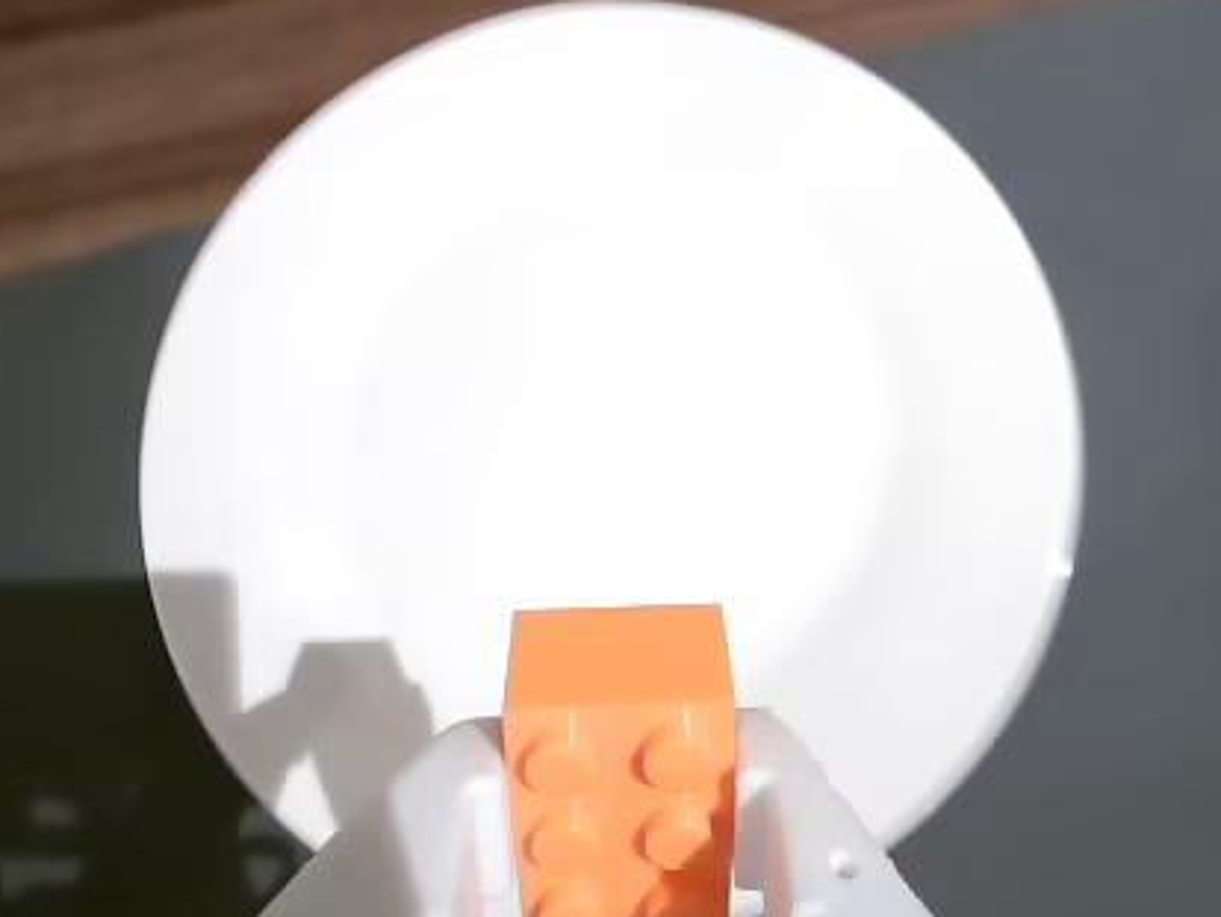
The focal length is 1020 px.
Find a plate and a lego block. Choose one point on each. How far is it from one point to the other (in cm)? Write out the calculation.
Plate: at (606, 343), depth ≈ 21.3 cm
Lego block: at (623, 797), depth ≈ 8.7 cm
Difference in the image plane ≈ 4.3 cm
Depth difference = 21.3 − 8.7 = 12.6 cm
Straight-line distance = √(difference in the image plane² + depth difference²) = √(4.3² + 12.6²) = 13.3 cm
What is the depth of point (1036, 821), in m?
0.17
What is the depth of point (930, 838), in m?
0.17
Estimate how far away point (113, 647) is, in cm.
20.1
